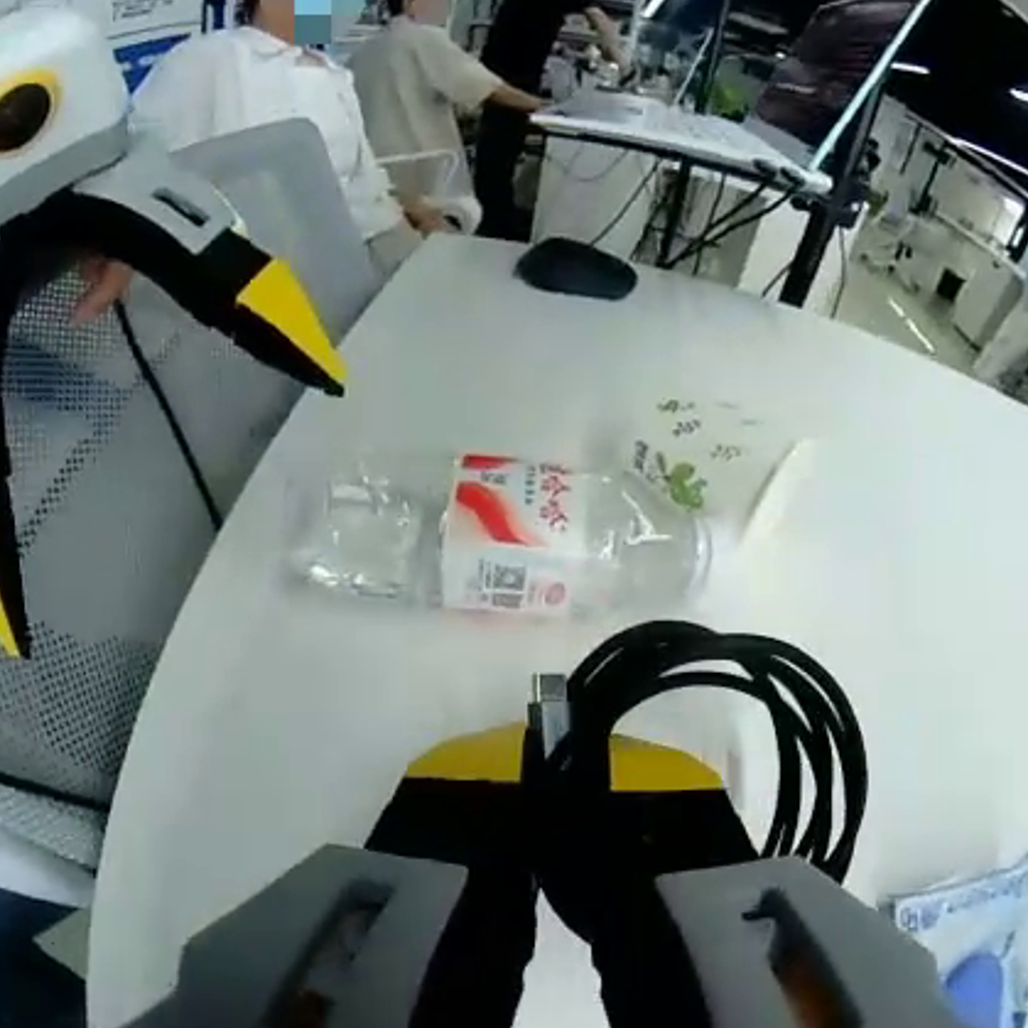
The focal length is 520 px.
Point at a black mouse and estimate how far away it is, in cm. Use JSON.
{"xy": [560, 263], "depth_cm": 39.7}
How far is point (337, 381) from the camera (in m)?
0.15
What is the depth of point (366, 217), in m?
0.65
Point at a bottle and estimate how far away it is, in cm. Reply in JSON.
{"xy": [494, 533], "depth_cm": 17.2}
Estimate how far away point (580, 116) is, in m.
0.36
